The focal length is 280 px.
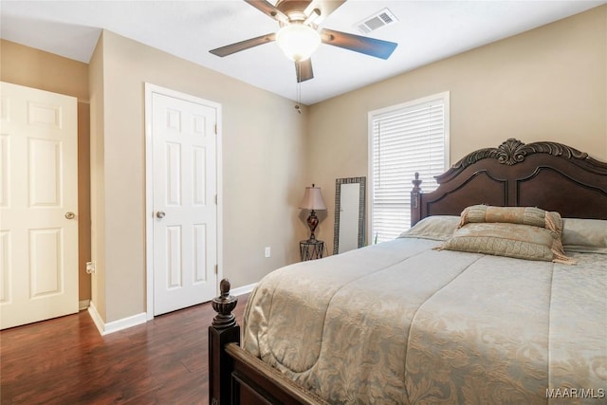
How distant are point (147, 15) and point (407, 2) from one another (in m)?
1.99

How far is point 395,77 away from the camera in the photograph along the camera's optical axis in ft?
10.5

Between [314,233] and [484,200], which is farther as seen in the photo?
[314,233]

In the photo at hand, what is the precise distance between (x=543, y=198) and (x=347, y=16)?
212cm

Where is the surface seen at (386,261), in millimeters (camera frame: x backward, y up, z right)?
(-1489, -317, 447)

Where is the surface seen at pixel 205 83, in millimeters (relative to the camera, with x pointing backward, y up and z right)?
(-3018, 1295, -1072)

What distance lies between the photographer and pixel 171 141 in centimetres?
274

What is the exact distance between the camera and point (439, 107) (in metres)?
2.88

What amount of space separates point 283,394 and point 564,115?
2841 millimetres

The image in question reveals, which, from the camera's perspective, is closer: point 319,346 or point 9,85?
point 319,346

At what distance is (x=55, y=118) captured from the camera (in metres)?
2.60

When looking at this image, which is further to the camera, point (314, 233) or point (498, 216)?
point (314, 233)

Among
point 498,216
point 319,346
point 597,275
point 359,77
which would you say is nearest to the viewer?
point 319,346

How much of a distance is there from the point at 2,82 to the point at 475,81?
13.8 ft

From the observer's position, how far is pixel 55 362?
1858 mm

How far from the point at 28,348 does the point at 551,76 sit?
4.57 metres

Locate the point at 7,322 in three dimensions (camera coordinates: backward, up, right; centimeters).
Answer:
(-236, -102, -253)

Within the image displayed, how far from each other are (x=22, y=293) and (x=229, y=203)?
6.48 ft

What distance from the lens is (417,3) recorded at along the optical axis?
6.66 feet

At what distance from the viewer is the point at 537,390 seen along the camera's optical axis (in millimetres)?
576

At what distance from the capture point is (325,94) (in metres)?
3.75

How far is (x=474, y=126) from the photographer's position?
2643 mm

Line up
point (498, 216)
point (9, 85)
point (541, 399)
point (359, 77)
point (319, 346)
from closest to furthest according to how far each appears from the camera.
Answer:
point (541, 399)
point (319, 346)
point (498, 216)
point (9, 85)
point (359, 77)
